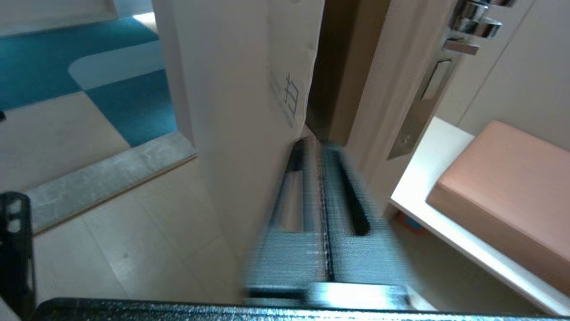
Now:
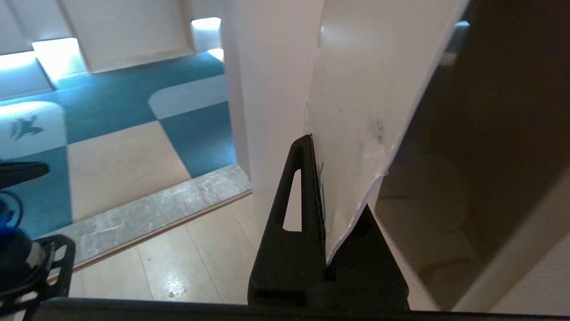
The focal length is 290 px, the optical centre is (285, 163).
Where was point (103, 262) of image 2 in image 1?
[44, 236]
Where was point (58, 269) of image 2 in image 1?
[17, 221]
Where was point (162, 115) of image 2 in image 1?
[88, 85]
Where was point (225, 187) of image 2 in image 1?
[168, 154]
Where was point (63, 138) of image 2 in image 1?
out of view
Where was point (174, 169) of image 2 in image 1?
[110, 139]
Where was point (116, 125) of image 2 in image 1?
[31, 97]
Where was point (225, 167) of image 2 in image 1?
[166, 134]
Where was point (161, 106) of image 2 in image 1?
[84, 75]
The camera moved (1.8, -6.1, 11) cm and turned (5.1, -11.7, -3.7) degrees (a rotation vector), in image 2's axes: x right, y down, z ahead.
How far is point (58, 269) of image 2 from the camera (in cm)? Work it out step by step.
Same point in image 1: (17, 221)
Lens distortion: small
With the camera's turn undone = (17, 221) rotated by (-5.1, 11.7, 3.7) degrees = (104, 224)
Disparity in x = 104 - 58 = 46 px
Pixels from centre = 104 - 285 = -181 px
Depth = (focal length * move right - pixels from centre * move ahead) / disparity = (290 * 1.8 - (-181) * 11) / 46 = (522 - (-1991)) / 46 = 2513 / 46 = 54.6 cm
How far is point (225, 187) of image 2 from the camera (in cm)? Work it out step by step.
Same point in image 1: (168, 154)
Lens distortion: small
With the camera's turn undone = (168, 154) rotated by (-5.1, 11.7, 3.7) degrees = (232, 174)
Disparity in y = 174 - 187 = -13 px
Pixels from centre = 174 - 163 = 11 px
Depth = (focal length * move down - pixels from centre * move ahead) / disparity = (290 * (-6.1) - 11 * 11) / (-13) = (-1769 - 121) / (-13) = -1890 / (-13) = 145.4 cm
